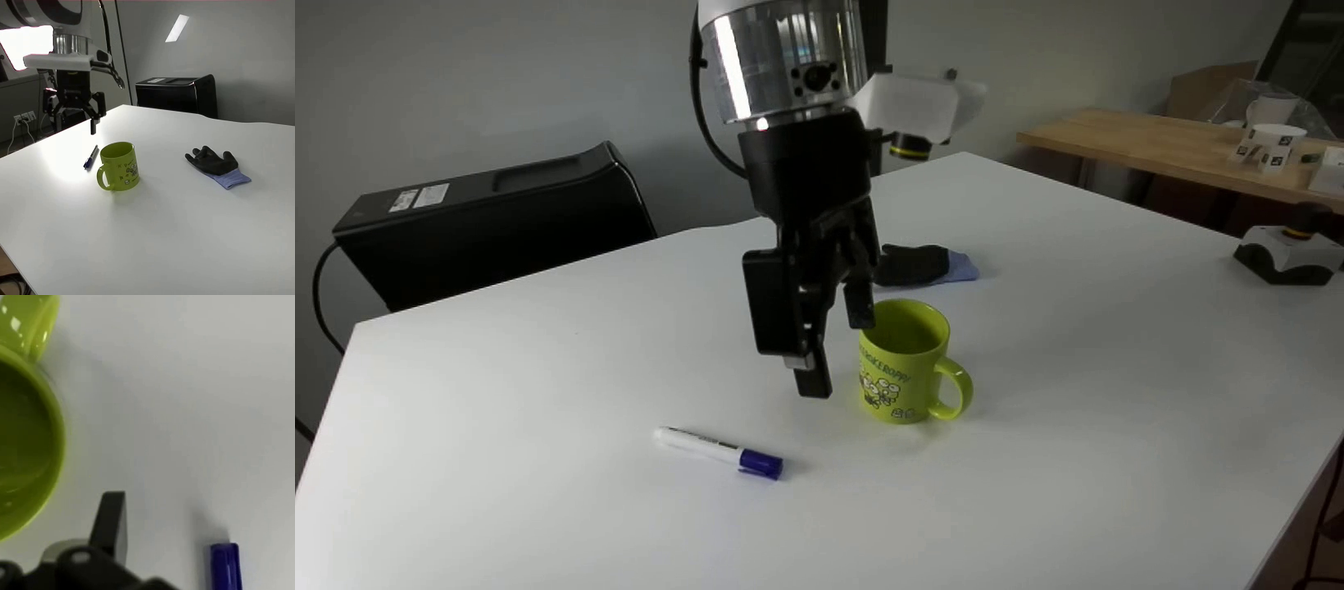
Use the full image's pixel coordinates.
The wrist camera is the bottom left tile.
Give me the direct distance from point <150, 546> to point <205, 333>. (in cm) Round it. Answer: 13 centimetres
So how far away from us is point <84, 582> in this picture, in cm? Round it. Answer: 11 centimetres
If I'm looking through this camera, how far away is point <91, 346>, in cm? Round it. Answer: 28 centimetres
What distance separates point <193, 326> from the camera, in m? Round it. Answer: 0.29 metres
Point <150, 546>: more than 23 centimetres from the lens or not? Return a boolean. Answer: True
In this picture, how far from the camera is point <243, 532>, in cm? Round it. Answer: 30 centimetres
